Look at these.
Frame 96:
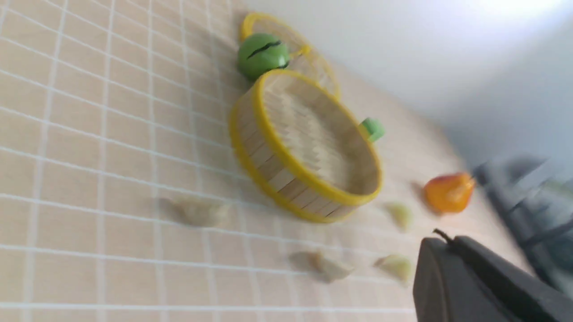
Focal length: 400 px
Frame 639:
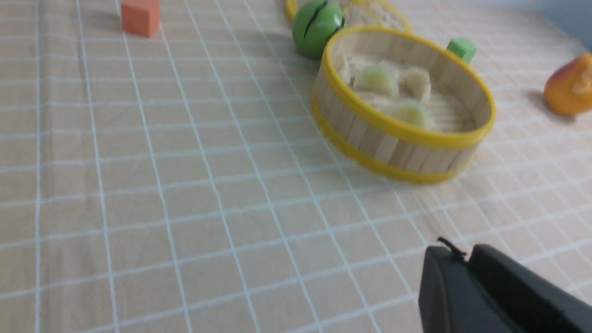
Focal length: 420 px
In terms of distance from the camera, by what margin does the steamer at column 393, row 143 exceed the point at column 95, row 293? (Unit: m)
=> 0.142
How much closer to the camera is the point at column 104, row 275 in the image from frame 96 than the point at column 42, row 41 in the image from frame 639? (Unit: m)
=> 0.174
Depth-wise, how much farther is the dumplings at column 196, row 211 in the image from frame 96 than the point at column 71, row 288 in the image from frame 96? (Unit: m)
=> 0.110
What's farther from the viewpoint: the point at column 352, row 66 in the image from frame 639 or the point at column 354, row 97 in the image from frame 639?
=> point at column 352, row 66 in the image from frame 639
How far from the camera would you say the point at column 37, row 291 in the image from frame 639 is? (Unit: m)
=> 0.301
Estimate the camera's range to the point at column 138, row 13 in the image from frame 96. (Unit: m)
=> 0.530
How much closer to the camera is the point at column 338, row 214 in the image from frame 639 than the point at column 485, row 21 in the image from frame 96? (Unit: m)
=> 0.456
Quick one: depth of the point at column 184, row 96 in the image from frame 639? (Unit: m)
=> 0.502
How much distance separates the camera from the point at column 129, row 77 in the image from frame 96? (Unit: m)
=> 0.457
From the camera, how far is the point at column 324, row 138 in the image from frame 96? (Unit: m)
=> 0.609
